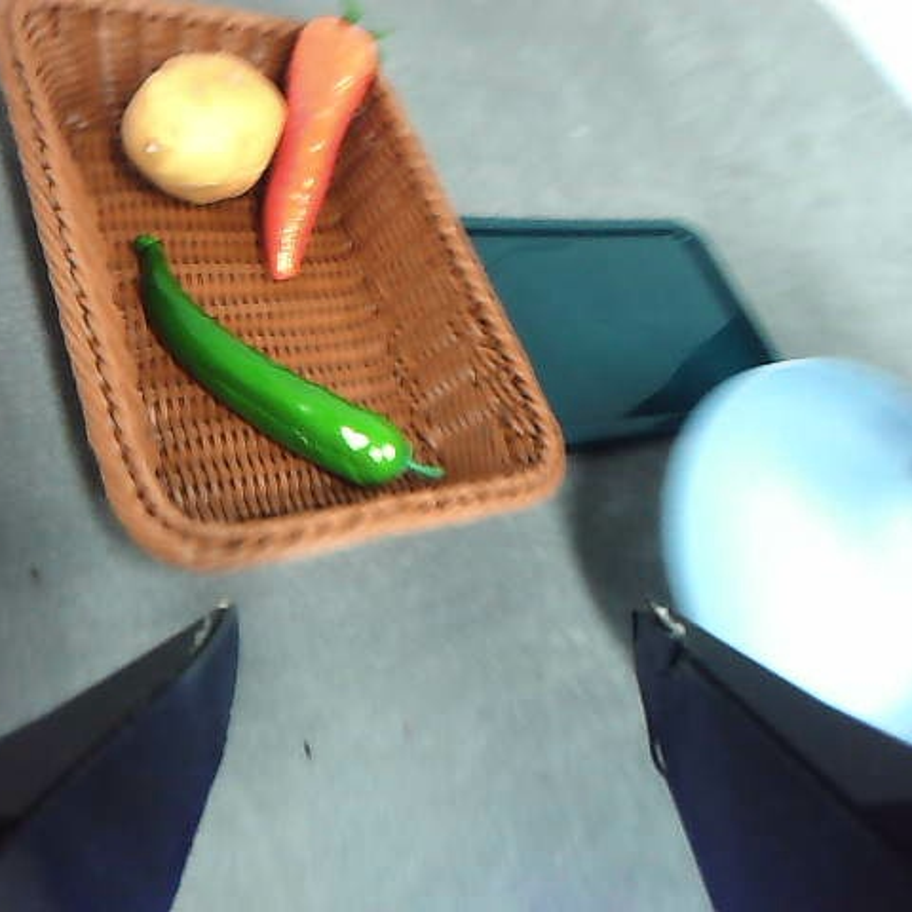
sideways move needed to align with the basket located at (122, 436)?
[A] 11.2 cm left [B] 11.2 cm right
A
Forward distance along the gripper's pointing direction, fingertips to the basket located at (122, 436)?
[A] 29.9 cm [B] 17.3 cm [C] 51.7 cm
B
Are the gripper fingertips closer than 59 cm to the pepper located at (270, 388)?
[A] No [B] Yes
B
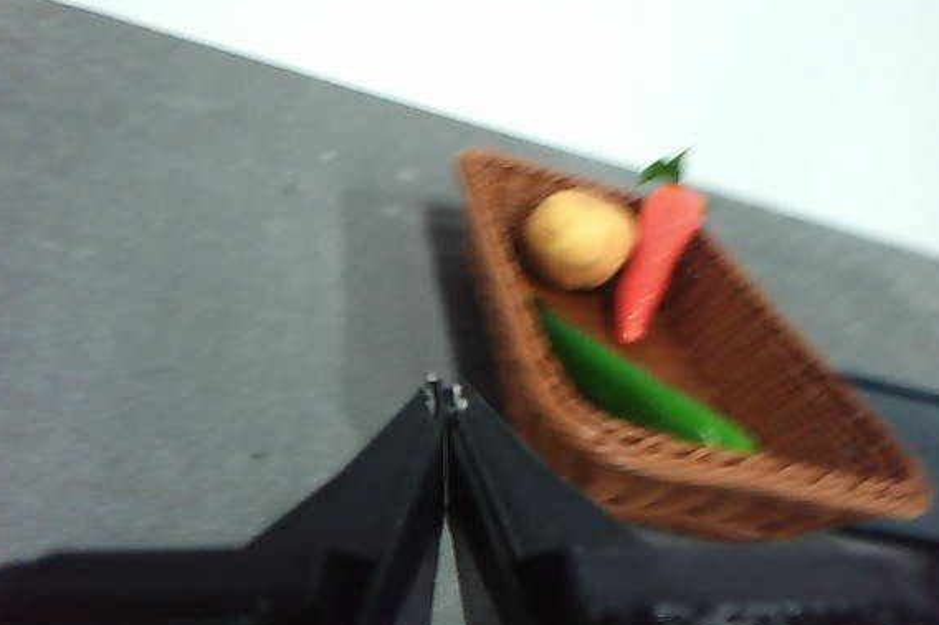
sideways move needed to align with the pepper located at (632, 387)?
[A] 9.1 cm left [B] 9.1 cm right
B
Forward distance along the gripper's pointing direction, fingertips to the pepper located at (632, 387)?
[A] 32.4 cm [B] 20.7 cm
B
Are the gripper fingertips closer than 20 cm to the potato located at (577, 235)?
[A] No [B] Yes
A
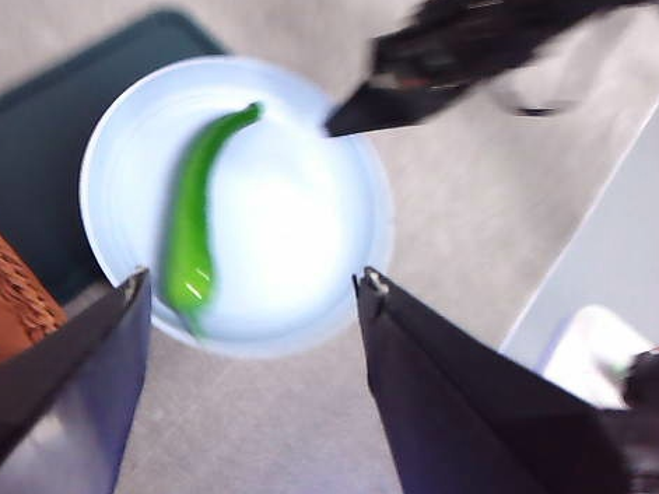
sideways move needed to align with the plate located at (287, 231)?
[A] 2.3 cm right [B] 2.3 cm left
A
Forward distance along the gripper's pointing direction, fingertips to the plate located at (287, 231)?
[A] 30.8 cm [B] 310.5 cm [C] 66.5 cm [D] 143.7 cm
A
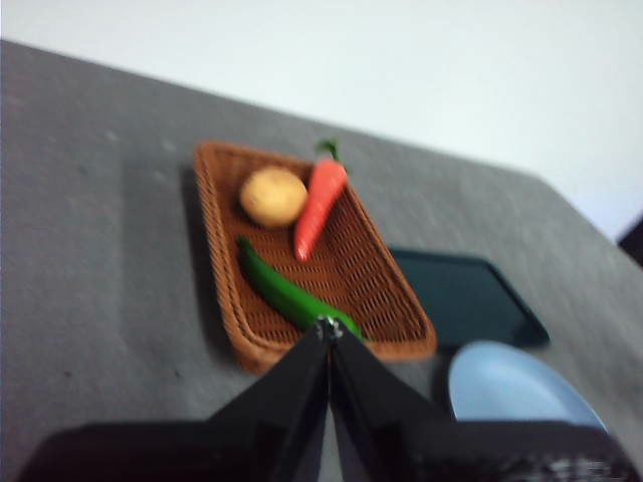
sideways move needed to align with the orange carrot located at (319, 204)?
1.0 cm left
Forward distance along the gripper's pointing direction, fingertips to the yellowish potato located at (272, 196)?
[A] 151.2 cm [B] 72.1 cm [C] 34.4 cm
C
